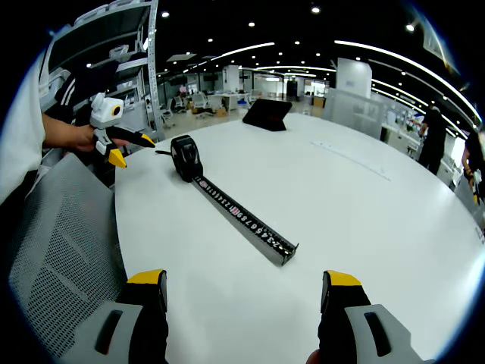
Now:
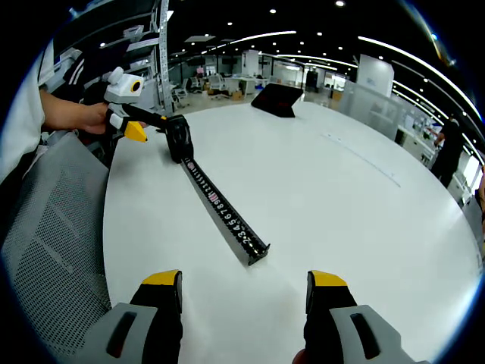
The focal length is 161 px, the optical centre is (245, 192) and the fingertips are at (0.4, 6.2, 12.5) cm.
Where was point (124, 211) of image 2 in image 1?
[141, 230]
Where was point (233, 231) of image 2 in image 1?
[262, 238]
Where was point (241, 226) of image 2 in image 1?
[268, 233]
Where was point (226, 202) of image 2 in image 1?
[249, 214]
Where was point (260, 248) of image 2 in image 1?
[289, 249]
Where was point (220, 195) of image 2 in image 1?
[242, 208]
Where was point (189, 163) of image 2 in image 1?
[201, 181]
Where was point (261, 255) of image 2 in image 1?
[291, 254]
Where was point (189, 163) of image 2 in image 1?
[200, 181]
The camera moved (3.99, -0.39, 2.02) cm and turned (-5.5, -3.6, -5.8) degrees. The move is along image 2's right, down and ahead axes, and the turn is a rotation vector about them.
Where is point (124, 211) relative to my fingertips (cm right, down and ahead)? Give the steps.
Match in image 1: (141, 230)
Lens distortion: too large to triangulate
Depth ≈ 20.0 cm
Right of the camera ≈ -19.0 cm
Down from the camera ≈ 3.0 cm
From the fingertips = (right, down, depth) - fingertips = (-19.0, 3.0, 20.0) - (0.4, 6.2, 12.5) = (-19.4, -3.2, 7.5) cm
Between the fingers? no
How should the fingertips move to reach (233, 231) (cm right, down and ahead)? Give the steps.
Match in image 1: (262, 238)
Lens distortion: small
With the camera's turn undone = (262, 238) rotated by (5.5, 3.6, 5.8) degrees = (268, 224)
Disparity in x = 268 - 233 = 35 px
Pixels from centre = 268 - 245 = 23 px
Depth = (focal length · move right - pixels from centre · move ahead) / disparity = (161 · 3.99 - 23 · 2.02) / 35 = (642.39 - 46.46) / 35 = 595.93 / 35 = 17.0 cm
Right of the camera ≈ -1.3 cm
Down from the camera ≈ 4.3 cm
From the fingertips = (right, down, depth) - fingertips = (-1.3, 4.3, 17.0) - (0.4, 6.2, 12.5) = (-1.7, -1.9, 4.5) cm
Between the fingers? no
